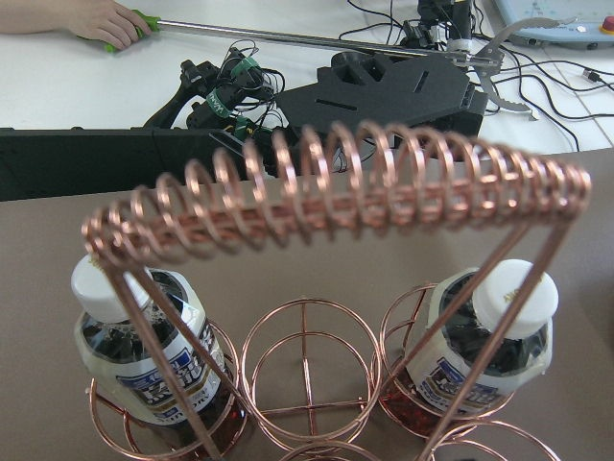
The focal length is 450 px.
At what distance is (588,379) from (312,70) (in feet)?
2.08

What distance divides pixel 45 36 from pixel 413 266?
2.849 ft

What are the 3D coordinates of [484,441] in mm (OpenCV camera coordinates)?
(139, 164, 351)

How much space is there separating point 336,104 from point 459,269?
252 mm

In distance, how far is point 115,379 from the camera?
0.21 meters

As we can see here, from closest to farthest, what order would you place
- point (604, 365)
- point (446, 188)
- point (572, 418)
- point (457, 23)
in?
1. point (446, 188)
2. point (572, 418)
3. point (604, 365)
4. point (457, 23)

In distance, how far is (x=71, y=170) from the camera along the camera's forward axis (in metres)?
0.53

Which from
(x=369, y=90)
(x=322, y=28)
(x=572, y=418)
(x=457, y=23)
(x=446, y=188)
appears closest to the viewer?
(x=446, y=188)

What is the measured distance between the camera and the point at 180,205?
0.09m

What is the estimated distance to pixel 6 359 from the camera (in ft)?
1.28

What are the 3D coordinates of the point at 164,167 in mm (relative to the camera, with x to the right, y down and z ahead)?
(-168, -77, 524)

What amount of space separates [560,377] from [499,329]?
31.6cm

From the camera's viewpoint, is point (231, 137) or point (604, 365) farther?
point (231, 137)

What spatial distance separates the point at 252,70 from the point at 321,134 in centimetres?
18.5

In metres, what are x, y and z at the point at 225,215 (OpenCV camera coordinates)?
(-0.015, -0.003, 0.083)

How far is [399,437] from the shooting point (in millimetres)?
353

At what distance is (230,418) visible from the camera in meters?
0.32

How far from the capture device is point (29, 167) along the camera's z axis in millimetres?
523

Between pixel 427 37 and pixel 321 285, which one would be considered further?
pixel 427 37

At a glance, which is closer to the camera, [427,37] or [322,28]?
[427,37]

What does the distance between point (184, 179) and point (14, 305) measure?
21.9 centimetres

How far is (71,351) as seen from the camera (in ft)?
1.29

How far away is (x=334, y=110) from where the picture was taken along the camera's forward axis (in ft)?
1.78
